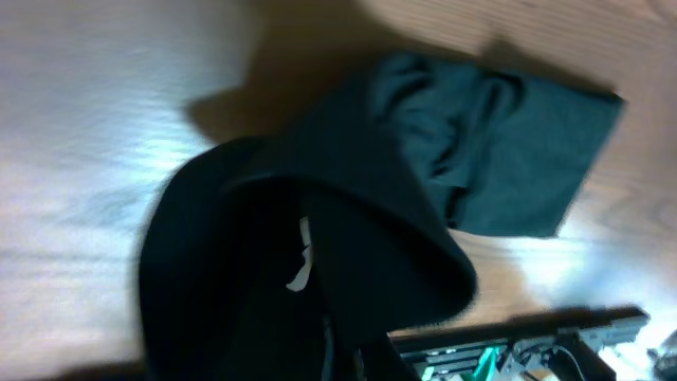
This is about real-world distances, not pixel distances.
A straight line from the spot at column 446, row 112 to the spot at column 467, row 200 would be 92mm long.
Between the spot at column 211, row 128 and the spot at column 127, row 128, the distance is 53mm.
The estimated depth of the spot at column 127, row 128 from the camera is 227mm.
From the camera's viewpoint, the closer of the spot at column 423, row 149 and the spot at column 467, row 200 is the spot at column 423, row 149.
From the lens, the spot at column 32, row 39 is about 192mm away.
